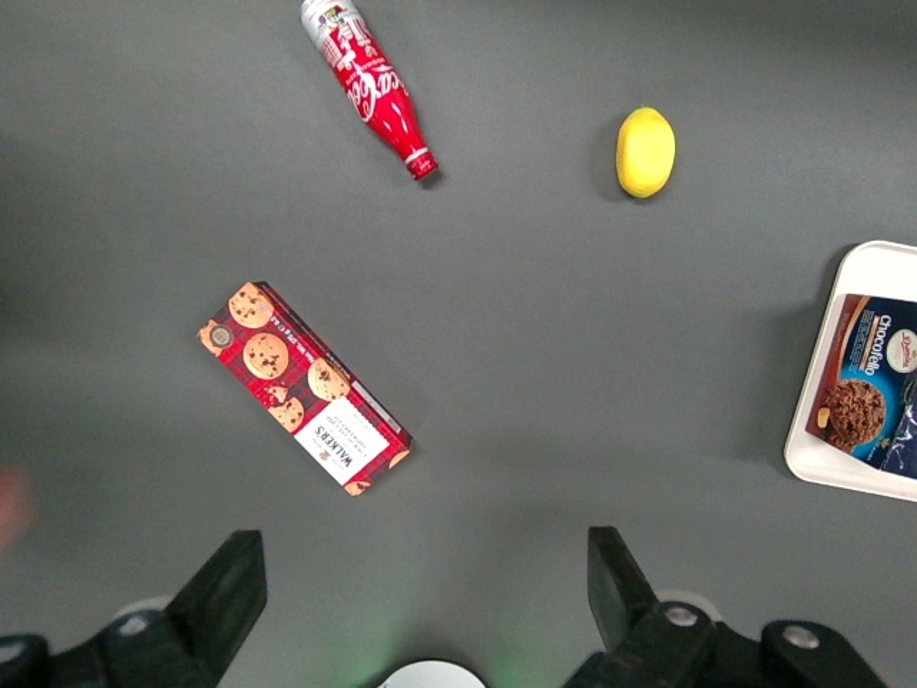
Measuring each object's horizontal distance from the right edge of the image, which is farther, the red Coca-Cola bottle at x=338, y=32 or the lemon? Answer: the red Coca-Cola bottle
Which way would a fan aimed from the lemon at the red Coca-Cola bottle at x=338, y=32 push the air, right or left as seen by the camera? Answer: left
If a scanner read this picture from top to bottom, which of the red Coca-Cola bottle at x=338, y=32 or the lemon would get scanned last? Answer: the lemon
